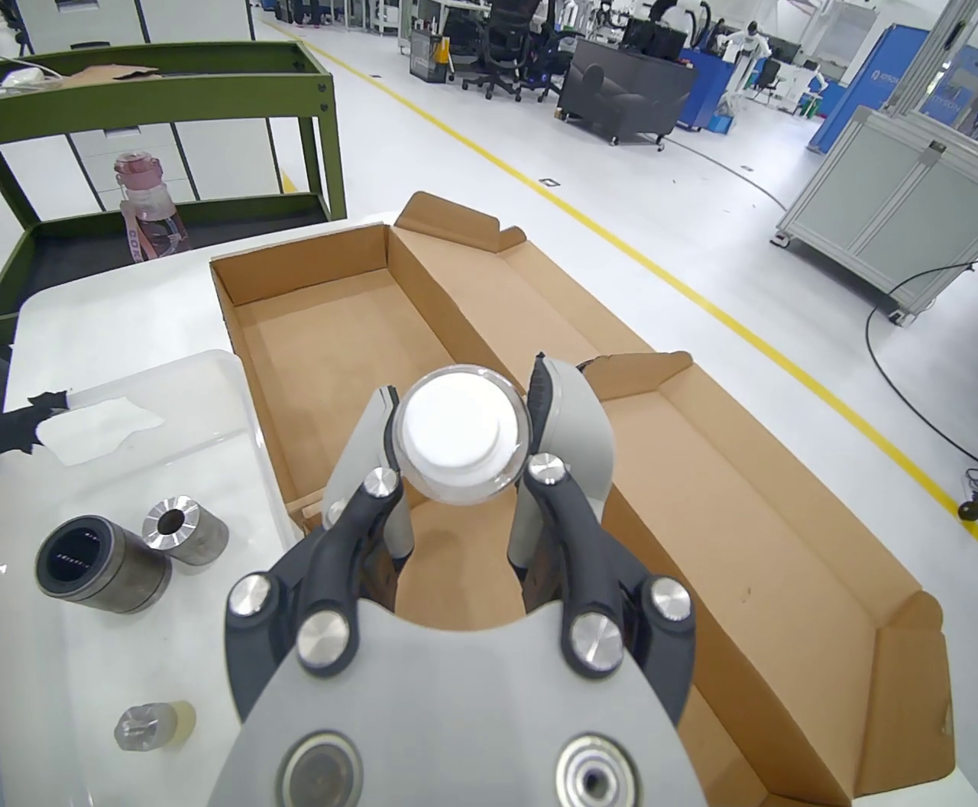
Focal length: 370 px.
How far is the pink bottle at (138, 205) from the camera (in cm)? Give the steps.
Actual size ≈ 9.1 cm
Edge pixels: (120, 210), (170, 198)
Apparent size = √((170 - 120)² + (210 - 198)²) = 51 px
Distance = focal length × actual size / apparent size = 370 × 9.1 / 51 = 66.0 cm
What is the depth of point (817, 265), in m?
2.164
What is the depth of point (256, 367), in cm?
39.2
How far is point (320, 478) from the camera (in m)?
0.326
